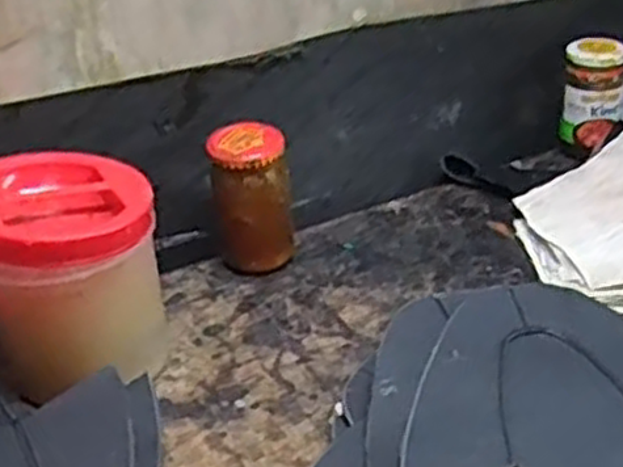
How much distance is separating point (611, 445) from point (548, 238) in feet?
0.957

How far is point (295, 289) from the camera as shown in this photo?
2.448 ft

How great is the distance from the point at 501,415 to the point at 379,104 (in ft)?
1.357

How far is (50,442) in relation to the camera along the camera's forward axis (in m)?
0.551

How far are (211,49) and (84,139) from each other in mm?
126

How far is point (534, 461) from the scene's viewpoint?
19.02 inches

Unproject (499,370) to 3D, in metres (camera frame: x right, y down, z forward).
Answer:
(0.116, 0.084, 0.543)

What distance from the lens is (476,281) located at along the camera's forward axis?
29.16 inches

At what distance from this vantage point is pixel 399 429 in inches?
20.30

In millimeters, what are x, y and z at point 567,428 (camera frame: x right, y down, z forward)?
(148, 113, 502)

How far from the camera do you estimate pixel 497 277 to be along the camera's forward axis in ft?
2.432

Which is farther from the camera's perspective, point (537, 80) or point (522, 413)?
point (537, 80)

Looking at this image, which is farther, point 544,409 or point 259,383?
point 259,383

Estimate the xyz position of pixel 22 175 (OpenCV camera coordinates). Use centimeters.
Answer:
(-18.8, -3.7, 63.0)

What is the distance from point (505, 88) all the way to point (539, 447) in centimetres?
49.9

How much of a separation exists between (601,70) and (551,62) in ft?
0.212

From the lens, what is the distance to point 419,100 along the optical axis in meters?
0.876

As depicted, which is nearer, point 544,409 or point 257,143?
point 544,409

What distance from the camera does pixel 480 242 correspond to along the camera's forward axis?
2.608 ft

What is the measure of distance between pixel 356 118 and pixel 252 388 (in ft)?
1.018

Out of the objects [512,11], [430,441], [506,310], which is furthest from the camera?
[512,11]

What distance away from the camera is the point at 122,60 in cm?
74.3

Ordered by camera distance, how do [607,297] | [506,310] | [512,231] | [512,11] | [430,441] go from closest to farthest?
[430,441]
[506,310]
[607,297]
[512,231]
[512,11]
